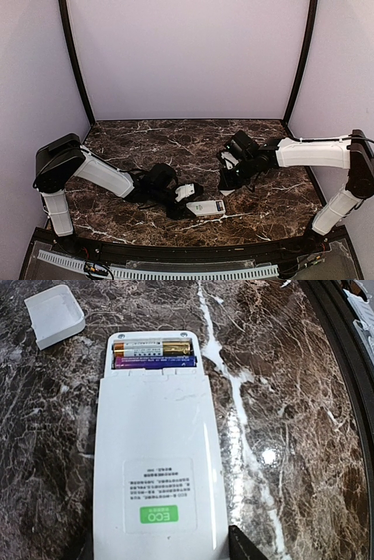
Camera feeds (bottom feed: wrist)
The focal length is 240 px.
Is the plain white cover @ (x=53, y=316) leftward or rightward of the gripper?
Looks like left.
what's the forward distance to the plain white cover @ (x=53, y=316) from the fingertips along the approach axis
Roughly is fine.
Approx. 10 centimeters.
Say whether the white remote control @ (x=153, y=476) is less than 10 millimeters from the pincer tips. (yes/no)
no
